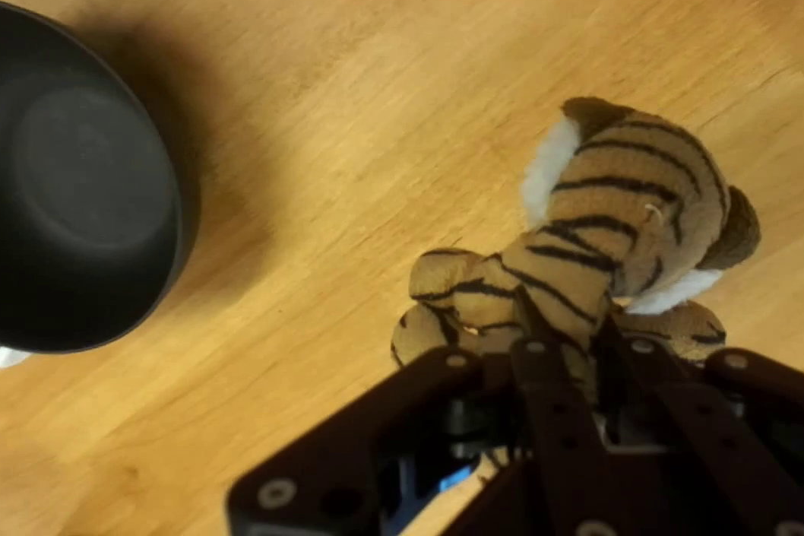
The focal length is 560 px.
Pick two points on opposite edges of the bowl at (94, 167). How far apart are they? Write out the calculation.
True span ≈ 15.8 cm
Edge pixels: (79, 42), (79, 351)
Span in pixels = 351 - 42 = 309 px
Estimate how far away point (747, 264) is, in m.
0.325
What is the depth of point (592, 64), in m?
0.293
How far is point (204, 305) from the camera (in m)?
0.354
